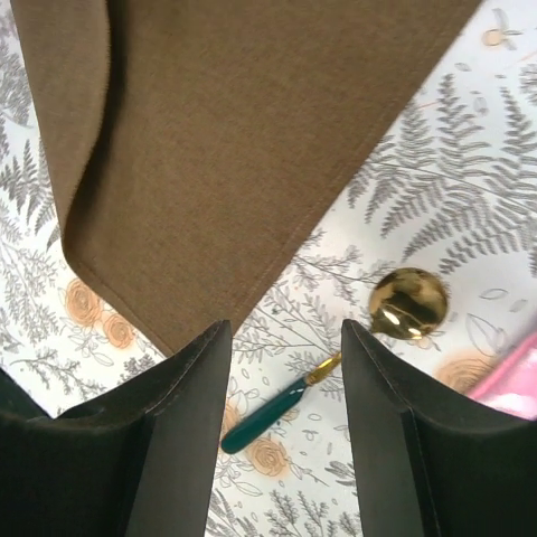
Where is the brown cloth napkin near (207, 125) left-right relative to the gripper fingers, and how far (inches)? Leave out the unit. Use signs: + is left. +2.1
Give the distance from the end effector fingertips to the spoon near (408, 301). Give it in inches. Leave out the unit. 3.7
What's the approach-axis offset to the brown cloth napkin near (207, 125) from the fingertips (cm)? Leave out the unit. 17.9
